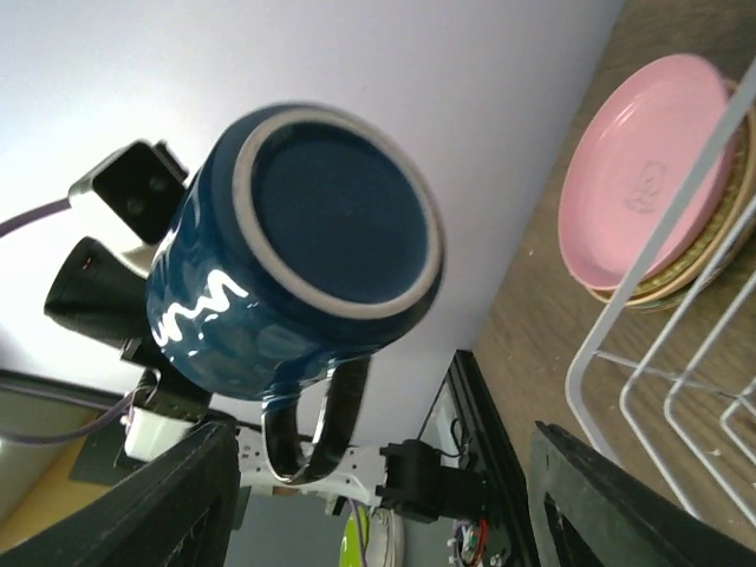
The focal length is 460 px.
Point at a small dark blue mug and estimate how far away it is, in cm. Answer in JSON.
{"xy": [298, 262], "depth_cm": 12.5}
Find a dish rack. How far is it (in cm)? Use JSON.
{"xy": [738, 404], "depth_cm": 30.0}
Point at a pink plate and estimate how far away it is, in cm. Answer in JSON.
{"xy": [639, 148], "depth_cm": 41.8}
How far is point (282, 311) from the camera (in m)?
0.120
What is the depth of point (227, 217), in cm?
12.0
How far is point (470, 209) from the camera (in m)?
0.772
